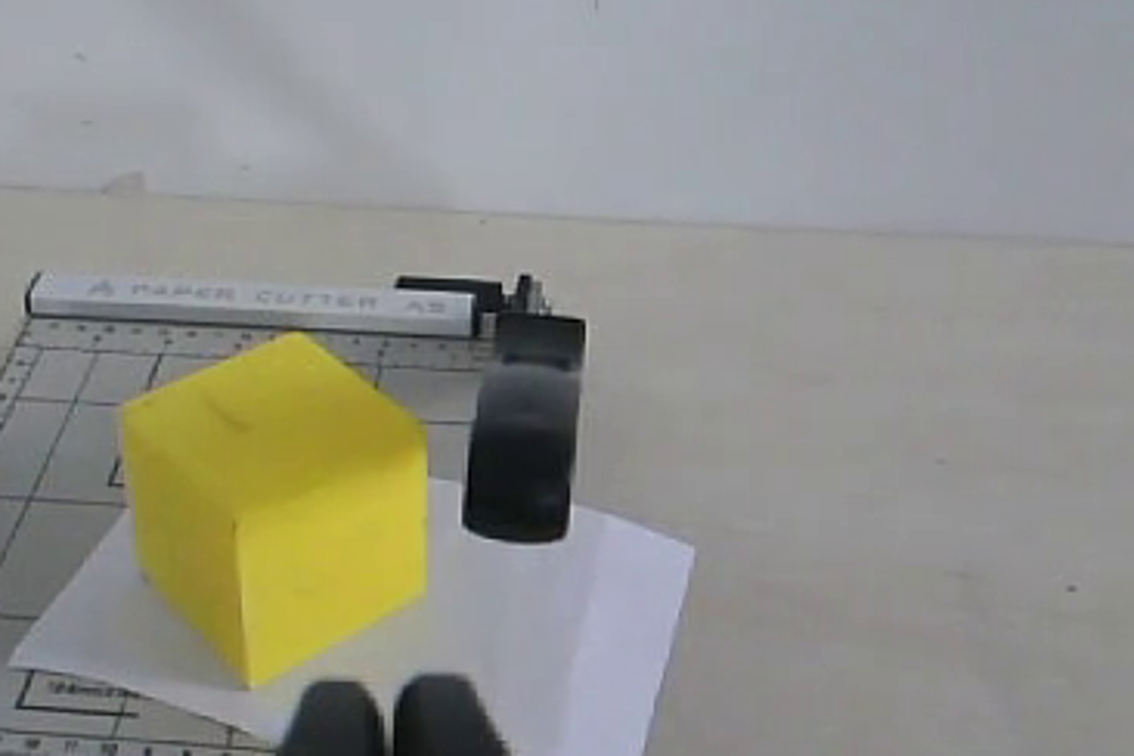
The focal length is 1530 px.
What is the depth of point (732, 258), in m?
0.664
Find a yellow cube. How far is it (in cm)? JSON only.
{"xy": [274, 472], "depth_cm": 39.9}
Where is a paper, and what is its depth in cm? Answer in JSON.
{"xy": [565, 627], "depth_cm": 43.4}
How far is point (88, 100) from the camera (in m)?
0.697
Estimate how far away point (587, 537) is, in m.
0.464
